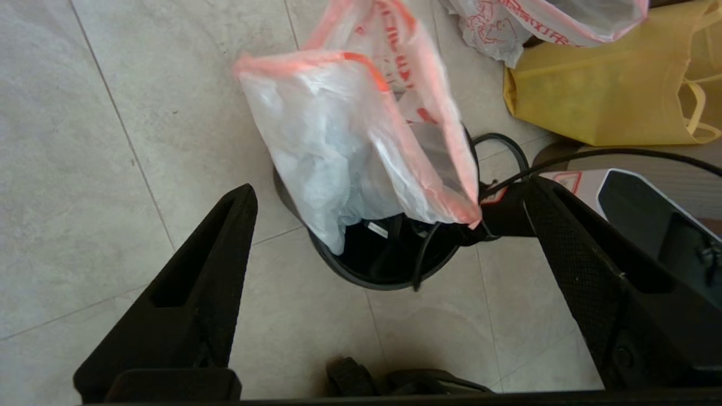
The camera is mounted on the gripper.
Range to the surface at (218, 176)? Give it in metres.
0.622 m.
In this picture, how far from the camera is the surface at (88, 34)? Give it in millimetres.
Approximately 511 mm.
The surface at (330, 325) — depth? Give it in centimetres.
75.2 cm from the camera.
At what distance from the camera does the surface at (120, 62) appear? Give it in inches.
The camera is 21.0 in from the surface at (120, 62).
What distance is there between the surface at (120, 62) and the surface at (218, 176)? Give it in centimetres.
Around 21.4 cm.
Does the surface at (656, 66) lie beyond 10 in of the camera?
yep
